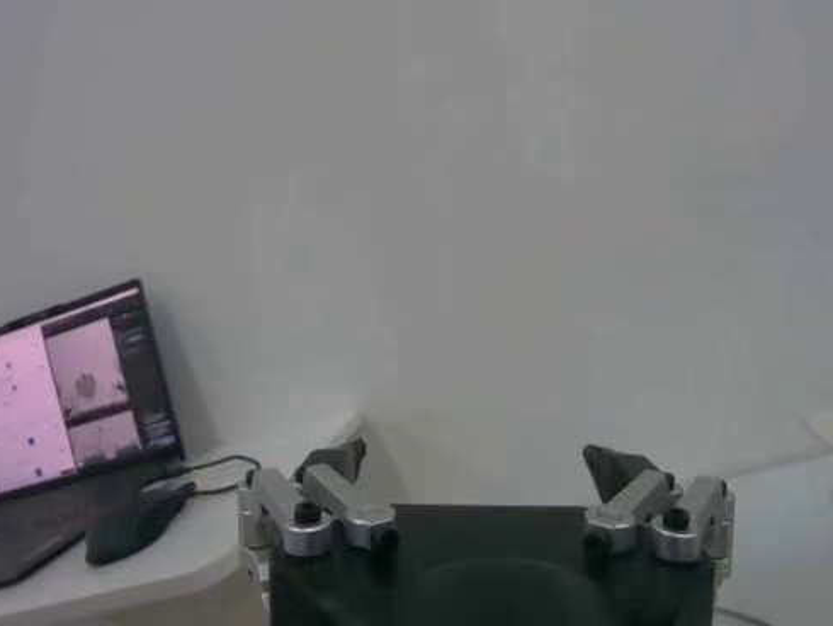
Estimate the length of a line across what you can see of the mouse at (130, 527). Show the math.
Real size ≈ 11.2 cm
Edges: (86, 553), (192, 492)
Apparent size = √((192 − 86)² + (553 − 492)²) = 122 px
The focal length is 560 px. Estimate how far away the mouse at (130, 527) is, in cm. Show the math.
Depth = focal length × real size / apparent size = 560 × 11.2 / 122 = 51.4 cm
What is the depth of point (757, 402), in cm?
66.1
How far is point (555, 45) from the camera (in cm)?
63.7
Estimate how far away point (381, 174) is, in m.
0.694
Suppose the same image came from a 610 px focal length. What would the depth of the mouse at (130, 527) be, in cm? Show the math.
Depth = focal length × real size / apparent size = 610 × 11.2 / 122 = 56.0 cm
